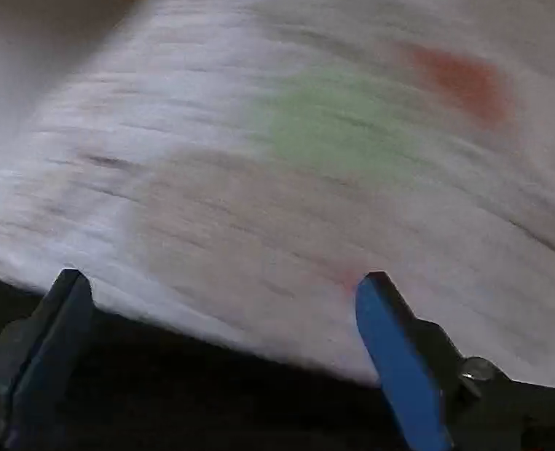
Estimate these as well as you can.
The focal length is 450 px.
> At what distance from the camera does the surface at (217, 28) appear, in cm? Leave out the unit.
26.2
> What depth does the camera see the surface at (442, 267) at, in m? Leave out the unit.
0.248
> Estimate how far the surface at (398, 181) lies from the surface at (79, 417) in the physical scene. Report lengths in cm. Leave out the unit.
20.9
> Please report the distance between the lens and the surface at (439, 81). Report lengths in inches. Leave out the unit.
10.8
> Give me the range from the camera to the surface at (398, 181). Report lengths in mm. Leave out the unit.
253
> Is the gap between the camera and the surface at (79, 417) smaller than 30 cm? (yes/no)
yes
